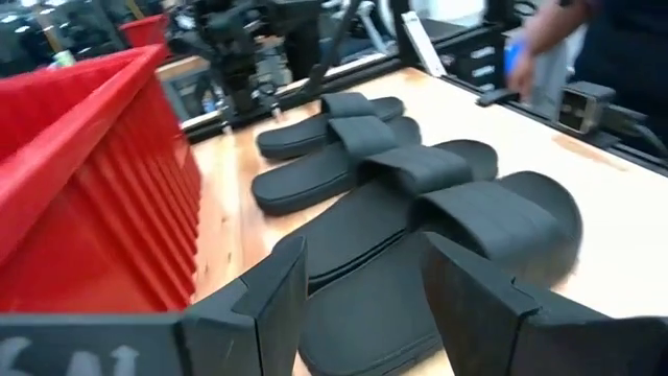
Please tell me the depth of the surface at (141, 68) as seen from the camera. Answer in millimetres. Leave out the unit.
370
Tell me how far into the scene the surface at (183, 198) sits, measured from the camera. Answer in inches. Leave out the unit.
16.1
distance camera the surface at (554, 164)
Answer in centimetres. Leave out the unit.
37.0
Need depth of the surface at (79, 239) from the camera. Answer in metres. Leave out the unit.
0.191
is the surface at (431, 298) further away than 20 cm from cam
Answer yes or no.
no
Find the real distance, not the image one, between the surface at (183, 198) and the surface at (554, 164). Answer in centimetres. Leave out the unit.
43.0
